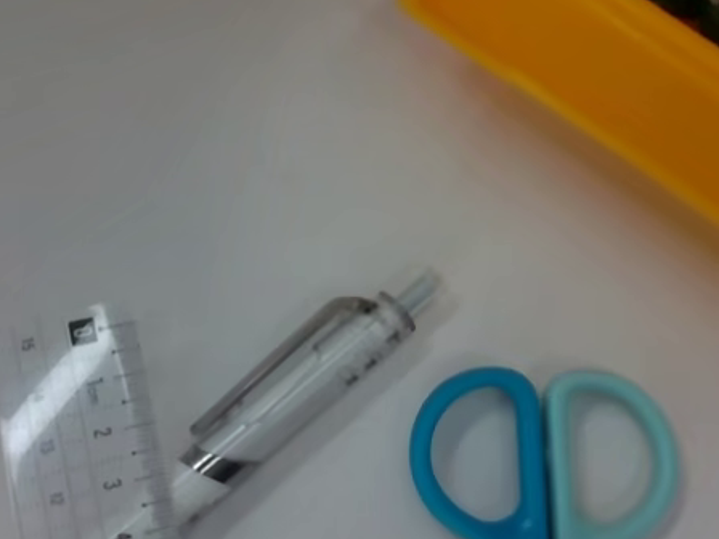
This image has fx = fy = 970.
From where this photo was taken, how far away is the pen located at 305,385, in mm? Approx. 194 mm.
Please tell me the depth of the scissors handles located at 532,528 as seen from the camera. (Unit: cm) Approx. 19.2 cm.
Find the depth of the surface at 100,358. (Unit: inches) Approx. 7.8 in.
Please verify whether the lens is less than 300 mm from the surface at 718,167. Yes.
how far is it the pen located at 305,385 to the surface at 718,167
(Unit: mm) Approx. 86 mm.
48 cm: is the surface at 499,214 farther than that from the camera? No.
